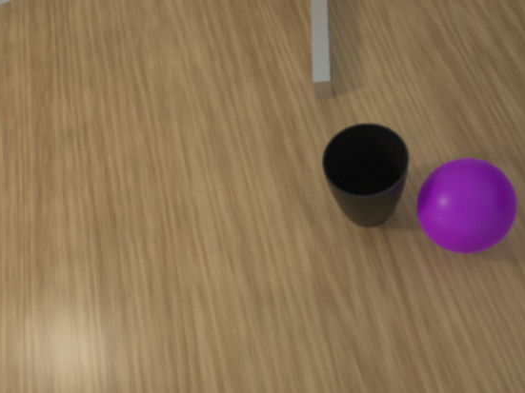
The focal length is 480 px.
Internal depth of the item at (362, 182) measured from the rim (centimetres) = 6 cm
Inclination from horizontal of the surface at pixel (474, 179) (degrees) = 7°
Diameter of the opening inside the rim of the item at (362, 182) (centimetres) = 6 cm
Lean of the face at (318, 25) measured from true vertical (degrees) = 90°
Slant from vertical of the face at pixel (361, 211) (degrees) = 6°
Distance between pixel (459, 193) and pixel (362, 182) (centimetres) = 10 cm
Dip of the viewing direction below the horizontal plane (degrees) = 59°
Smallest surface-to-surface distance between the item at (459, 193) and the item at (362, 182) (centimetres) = 1 cm
